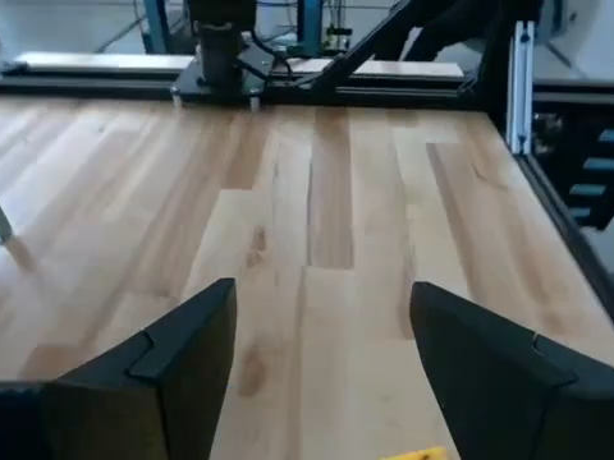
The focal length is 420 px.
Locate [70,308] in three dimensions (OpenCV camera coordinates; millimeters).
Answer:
(-178, 59, 301)

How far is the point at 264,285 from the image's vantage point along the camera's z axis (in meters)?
0.33

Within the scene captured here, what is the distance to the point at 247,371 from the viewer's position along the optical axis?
0.878 feet

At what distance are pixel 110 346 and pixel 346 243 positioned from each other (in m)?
0.20

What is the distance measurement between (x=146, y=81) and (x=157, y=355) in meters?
0.62

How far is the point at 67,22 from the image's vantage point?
326.0 cm

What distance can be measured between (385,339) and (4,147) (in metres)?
0.49

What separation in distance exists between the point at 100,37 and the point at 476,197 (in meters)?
3.35

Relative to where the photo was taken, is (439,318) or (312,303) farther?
(312,303)

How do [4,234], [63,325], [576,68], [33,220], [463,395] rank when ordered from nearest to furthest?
[463,395], [63,325], [4,234], [33,220], [576,68]

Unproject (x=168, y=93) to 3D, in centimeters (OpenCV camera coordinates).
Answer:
(-19.8, -19.4, 58.0)

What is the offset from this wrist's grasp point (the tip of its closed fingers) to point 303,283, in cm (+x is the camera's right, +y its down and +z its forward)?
(-0.7, 2.2, 21.8)

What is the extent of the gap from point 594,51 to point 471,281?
11.284 ft

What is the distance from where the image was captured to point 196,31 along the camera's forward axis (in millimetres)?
522

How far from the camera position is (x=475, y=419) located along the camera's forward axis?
0.259 feet

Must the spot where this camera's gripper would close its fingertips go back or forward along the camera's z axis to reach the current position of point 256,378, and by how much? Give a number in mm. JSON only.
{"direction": "forward", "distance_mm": 154}

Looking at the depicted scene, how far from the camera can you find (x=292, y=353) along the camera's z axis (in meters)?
0.28

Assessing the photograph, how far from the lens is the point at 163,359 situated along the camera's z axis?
0.06 meters

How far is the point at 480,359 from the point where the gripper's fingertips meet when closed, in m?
0.04

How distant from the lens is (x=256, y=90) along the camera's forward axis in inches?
22.05

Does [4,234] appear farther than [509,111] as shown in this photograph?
No

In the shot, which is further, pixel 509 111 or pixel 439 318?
pixel 509 111

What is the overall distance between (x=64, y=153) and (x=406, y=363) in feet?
1.44

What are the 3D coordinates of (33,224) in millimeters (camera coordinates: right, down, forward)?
(-257, -5, 374)

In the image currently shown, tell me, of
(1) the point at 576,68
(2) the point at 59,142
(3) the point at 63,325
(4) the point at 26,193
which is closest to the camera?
(3) the point at 63,325

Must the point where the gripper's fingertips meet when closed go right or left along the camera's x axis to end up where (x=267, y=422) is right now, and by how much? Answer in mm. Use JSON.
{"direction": "left", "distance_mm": 28}

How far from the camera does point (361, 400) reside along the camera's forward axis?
0.838 ft
